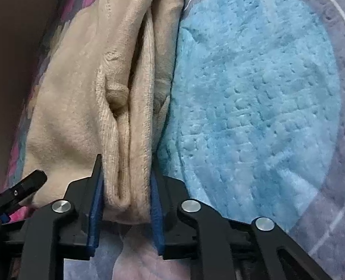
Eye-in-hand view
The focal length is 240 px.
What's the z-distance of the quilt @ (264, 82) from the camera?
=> around 9.2 cm
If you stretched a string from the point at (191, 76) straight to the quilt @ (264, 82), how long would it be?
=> around 4.6 cm
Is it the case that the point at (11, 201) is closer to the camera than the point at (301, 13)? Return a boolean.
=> false
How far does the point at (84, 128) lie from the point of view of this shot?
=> around 14.7 cm
